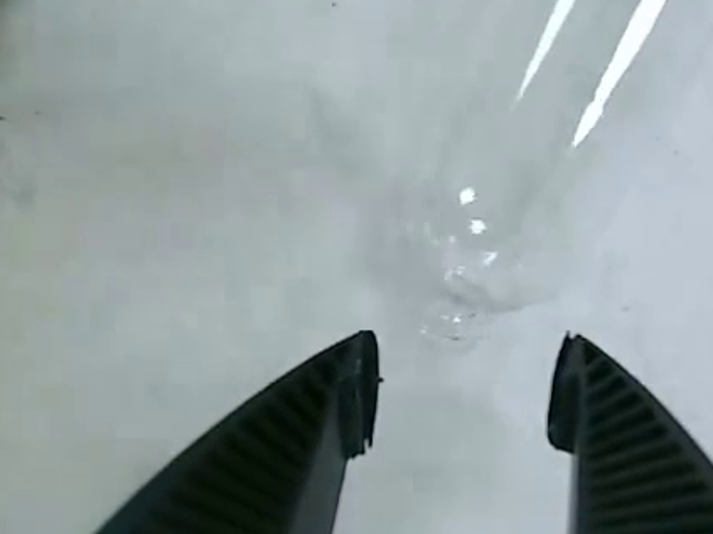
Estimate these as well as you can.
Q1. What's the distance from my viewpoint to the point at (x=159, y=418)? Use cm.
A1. Roughly 21.6cm from the viewpoint.

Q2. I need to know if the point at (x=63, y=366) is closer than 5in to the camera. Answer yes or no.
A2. No

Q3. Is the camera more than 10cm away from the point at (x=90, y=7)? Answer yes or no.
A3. Yes

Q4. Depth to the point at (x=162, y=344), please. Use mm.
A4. Its depth is about 209mm.

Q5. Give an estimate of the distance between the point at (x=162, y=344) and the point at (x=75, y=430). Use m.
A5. About 0.038m.

